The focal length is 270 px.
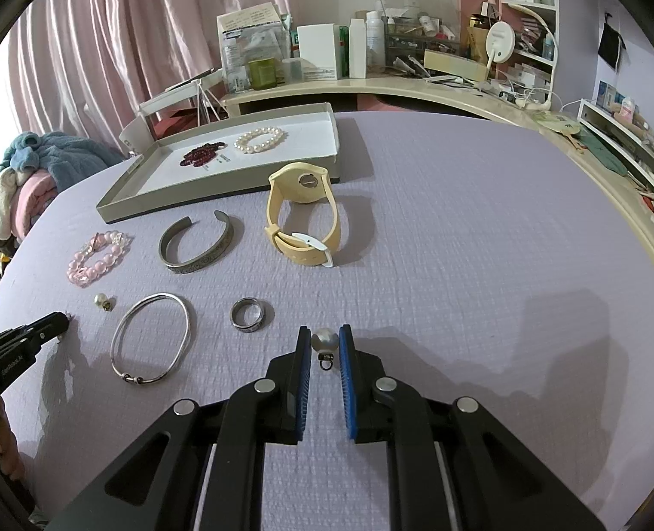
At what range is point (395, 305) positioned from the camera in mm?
151

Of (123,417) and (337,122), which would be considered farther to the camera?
(337,122)

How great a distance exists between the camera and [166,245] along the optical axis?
202mm

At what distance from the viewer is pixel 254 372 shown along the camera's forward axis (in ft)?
0.430

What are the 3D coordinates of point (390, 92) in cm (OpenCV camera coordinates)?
(16.3, -44.2, 56.1)

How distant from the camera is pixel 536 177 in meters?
0.239

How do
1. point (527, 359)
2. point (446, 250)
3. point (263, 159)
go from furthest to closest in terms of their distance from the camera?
point (263, 159)
point (446, 250)
point (527, 359)

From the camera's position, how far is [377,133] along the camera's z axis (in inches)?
12.24

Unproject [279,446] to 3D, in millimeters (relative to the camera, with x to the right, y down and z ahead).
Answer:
(-23, 87, 104)

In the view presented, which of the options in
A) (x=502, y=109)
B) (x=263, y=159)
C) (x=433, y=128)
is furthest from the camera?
(x=502, y=109)

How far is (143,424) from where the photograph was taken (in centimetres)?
10.8

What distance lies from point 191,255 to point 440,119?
0.397 metres

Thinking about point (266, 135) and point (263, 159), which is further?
point (266, 135)

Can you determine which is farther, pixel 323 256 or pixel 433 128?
pixel 433 128

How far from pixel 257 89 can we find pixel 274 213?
656 mm

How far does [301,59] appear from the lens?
1.974 feet

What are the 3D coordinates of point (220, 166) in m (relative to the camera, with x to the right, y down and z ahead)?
(-0.128, -0.119, 0.286)

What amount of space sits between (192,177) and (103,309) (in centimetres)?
18.6

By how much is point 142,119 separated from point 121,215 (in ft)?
1.768

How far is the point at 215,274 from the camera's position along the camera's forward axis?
7.03 inches

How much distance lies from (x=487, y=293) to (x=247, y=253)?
16.9cm

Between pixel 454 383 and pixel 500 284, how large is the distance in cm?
7.9

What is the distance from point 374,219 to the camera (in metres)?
0.200
